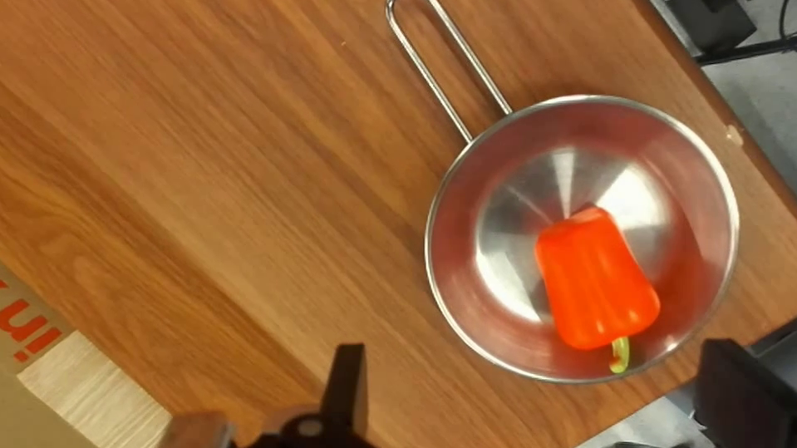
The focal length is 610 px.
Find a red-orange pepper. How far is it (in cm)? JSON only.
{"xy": [601, 291], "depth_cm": 27.0}
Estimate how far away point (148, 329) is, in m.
0.369
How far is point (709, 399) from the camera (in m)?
0.156
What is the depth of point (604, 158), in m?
0.282
